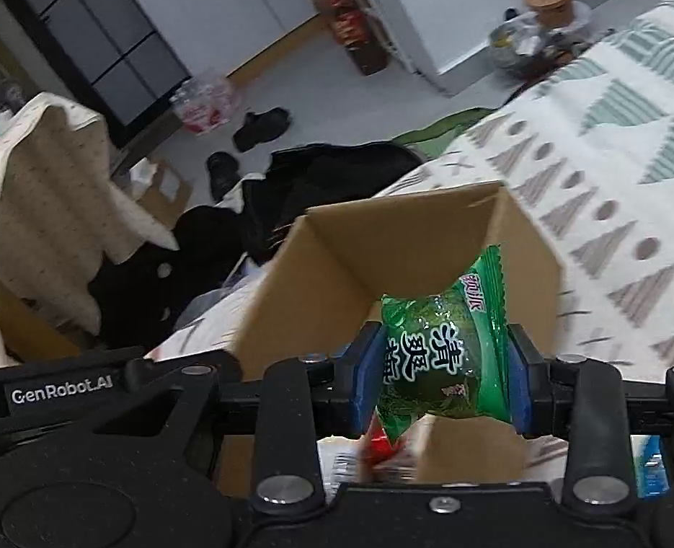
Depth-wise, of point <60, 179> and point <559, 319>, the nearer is point <559, 319>.
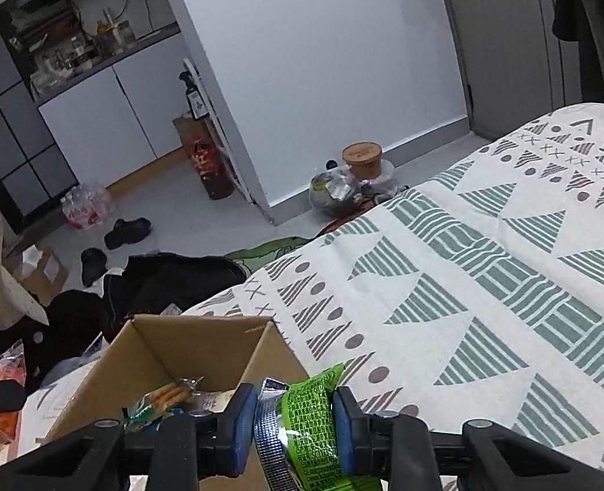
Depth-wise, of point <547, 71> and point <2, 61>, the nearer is point <547, 71>.
